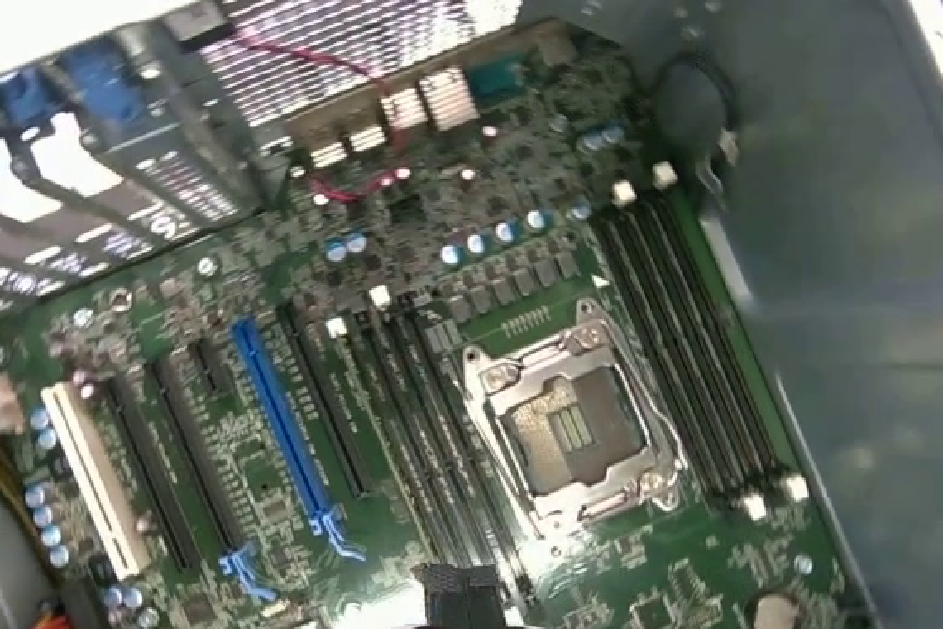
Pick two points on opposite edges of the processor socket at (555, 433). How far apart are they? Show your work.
Real size ≈ 7.5 cm
Edge pixels: (499, 464), (646, 386)
Size in pixels = √((646 - 499)² + (464 - 386)²) = 166 px
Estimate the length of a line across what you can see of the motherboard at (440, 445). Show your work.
Real size ≈ 30.9 cm
Edge pixels: (94, 589), (736, 323)
Size in pixels = √((736 - 94)² + (589 - 323)²) = 695 px
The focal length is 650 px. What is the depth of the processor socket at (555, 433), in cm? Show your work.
Distance = focal length × real size / size in pixels = 650 × 7.5 / 166 = 29.4 cm
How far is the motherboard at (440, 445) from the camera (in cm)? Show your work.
Distance = focal length × real size / size in pixels = 650 × 30.9 / 695 = 28.9 cm
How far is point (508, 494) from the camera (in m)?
0.29
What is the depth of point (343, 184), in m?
0.29
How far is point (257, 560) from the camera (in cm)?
28.6
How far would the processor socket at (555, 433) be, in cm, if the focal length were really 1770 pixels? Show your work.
Distance = focal length × real size / size in pixels = 1770 × 7.5 / 166 = 80.0 cm
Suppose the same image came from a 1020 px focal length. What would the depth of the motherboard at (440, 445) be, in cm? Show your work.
Distance = focal length × real size / size in pixels = 1020 × 30.9 / 695 = 45.3 cm
